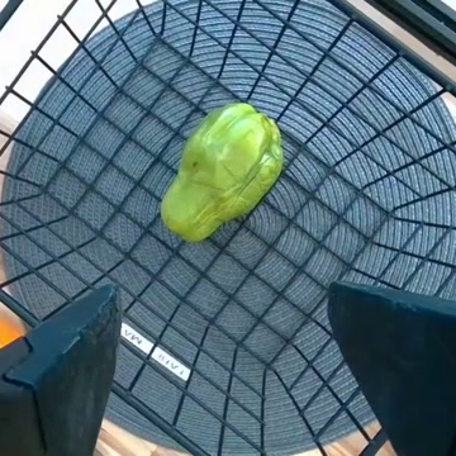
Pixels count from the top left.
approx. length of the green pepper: 10 cm
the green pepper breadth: 6 cm
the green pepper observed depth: 27 cm
